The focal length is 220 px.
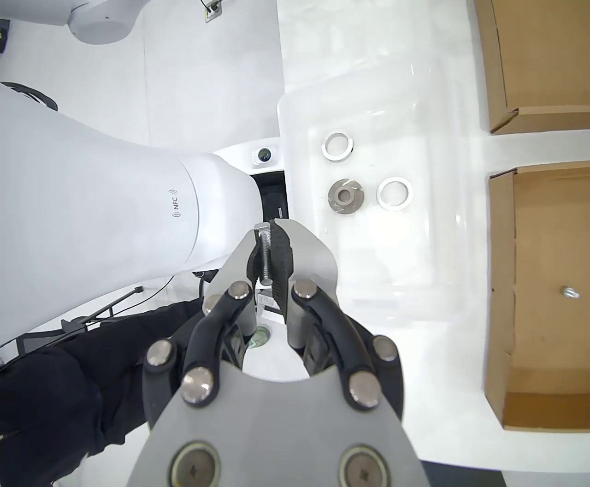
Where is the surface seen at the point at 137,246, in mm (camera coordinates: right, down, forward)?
(-172, 11, 262)

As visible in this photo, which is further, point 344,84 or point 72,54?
point 72,54

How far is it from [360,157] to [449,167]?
0.126 meters

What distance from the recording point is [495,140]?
10.59 inches

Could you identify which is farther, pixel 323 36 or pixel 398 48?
pixel 323 36

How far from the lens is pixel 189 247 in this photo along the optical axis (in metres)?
0.330

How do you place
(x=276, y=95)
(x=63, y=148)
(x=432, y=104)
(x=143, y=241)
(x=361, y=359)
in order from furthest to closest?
1. (x=276, y=95)
2. (x=432, y=104)
3. (x=143, y=241)
4. (x=63, y=148)
5. (x=361, y=359)

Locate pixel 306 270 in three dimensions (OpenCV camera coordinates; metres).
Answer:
(0.010, 0.015, 0.097)

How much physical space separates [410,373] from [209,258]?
38.0 centimetres

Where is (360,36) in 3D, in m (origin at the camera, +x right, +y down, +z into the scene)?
(0.121, -0.310, 0.320)

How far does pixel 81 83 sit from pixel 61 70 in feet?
1.406

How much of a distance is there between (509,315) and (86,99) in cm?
263.8

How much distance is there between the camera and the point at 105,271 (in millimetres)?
239

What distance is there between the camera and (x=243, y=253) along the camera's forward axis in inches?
4.34

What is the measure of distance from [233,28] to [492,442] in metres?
1.671

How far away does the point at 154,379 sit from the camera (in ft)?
0.207

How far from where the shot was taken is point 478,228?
11.32 inches

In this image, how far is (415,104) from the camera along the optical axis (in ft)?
0.995

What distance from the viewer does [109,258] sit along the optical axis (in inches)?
9.32

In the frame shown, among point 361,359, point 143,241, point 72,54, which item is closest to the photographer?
point 361,359

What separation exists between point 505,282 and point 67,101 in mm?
2922

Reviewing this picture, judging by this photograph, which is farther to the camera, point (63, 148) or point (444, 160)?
point (444, 160)

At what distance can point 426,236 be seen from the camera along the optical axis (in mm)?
315
